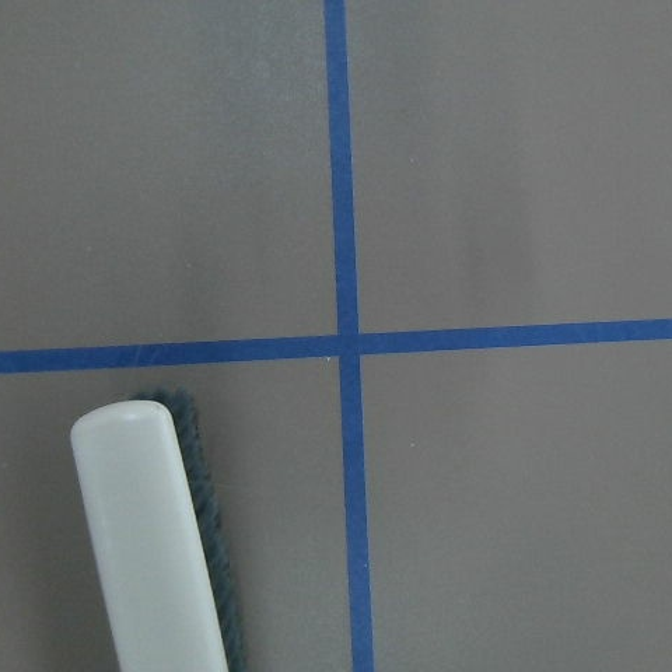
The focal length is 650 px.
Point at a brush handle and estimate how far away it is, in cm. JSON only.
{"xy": [139, 507], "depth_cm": 23.9}
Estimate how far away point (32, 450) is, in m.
0.287
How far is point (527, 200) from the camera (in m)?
0.308
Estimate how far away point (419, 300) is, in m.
0.303
